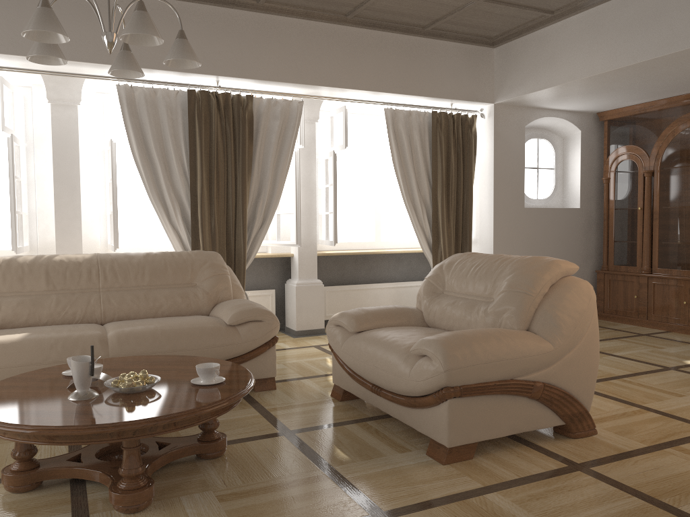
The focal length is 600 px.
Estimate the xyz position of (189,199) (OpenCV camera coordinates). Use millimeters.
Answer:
(-1293, -491, 4975)

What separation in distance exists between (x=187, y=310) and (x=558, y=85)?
3.72m

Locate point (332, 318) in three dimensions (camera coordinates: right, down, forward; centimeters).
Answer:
(-8, 37, 370)

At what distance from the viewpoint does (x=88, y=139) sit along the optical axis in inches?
208

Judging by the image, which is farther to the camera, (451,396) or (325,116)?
(325,116)

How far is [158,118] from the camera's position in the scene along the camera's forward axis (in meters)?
4.86

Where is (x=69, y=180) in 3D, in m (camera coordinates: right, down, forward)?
(-2.26, -0.64, 4.90)

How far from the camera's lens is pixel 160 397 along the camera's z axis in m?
2.40

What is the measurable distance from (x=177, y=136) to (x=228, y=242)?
966 mm

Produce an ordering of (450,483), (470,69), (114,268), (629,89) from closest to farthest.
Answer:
(450,483), (114,268), (629,89), (470,69)

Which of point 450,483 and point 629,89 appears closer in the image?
point 450,483

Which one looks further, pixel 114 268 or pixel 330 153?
pixel 330 153

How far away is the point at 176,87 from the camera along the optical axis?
526cm

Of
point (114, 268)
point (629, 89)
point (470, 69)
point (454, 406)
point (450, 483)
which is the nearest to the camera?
point (450, 483)

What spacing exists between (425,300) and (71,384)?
2024 millimetres

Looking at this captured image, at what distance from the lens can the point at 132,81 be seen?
4.73 m

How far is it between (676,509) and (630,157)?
487 centimetres

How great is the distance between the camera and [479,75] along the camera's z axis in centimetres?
598

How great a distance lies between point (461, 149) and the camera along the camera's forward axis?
6.06 meters

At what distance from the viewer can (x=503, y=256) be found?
11.3 ft

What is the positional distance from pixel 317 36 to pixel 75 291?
2.94m

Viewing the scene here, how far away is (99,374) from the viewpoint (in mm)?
2599

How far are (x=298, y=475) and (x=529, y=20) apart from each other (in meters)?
4.55
